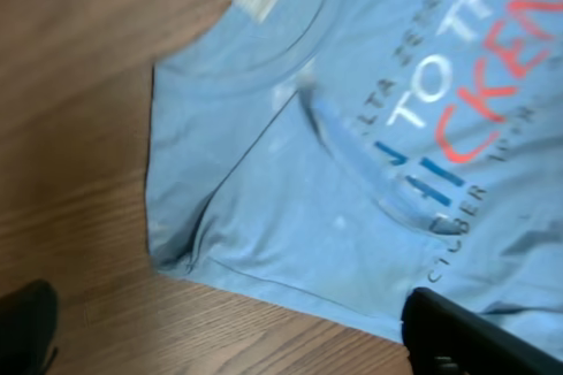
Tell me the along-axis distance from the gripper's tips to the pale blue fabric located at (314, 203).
19.2 centimeters.
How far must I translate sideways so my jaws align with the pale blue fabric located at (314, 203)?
Right by 6.8 centimeters.
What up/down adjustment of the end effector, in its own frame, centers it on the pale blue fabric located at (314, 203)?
Down by 8.8 centimeters.
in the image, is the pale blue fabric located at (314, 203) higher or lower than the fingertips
Higher.
